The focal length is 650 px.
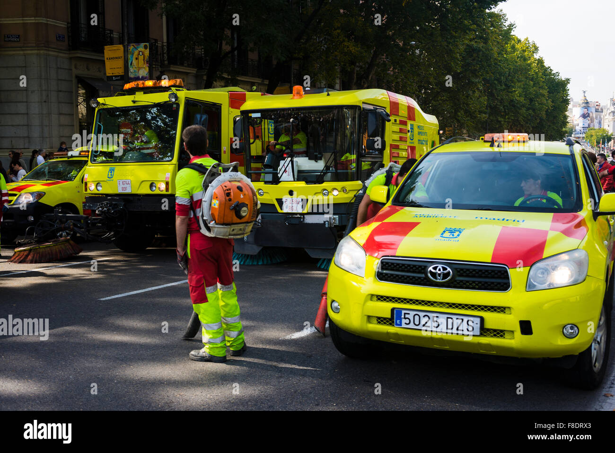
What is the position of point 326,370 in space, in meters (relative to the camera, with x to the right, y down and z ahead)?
(0.14, 1.09, 4.94)

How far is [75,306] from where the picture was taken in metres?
7.32

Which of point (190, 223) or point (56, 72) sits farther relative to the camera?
point (56, 72)

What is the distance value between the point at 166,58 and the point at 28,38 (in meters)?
6.32

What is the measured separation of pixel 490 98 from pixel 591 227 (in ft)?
143

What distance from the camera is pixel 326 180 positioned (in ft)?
32.8

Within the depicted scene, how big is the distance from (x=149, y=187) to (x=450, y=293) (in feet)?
25.3

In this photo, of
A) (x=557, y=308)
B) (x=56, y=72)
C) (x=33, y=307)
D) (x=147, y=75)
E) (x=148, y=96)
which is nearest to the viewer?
(x=557, y=308)

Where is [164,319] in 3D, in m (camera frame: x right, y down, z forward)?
(-1.45, 0.95, 6.61)

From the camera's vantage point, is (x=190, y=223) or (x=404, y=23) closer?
(x=190, y=223)

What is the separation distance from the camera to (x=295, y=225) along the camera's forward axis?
32.4ft

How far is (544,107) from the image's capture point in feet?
218

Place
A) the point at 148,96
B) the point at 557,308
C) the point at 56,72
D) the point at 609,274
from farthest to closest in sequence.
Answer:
the point at 56,72 > the point at 148,96 > the point at 609,274 > the point at 557,308

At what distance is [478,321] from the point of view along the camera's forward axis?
4051 millimetres

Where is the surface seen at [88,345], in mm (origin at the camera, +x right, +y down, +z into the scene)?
(-1915, 1040, 5684)

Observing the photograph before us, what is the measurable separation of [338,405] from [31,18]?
23.2m

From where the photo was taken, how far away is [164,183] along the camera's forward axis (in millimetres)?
10773

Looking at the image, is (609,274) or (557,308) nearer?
(557,308)

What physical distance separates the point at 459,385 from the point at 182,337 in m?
2.57

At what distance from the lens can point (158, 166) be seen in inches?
429

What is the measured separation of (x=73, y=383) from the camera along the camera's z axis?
4.67 meters

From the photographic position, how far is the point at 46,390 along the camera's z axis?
4504 mm

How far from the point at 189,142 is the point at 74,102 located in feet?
70.5
